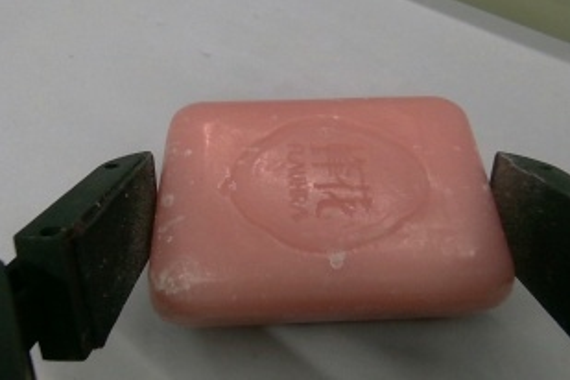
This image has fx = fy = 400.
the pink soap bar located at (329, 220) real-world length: 0.069 m
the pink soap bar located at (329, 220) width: 0.046 m
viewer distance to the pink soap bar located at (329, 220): 0.077 m
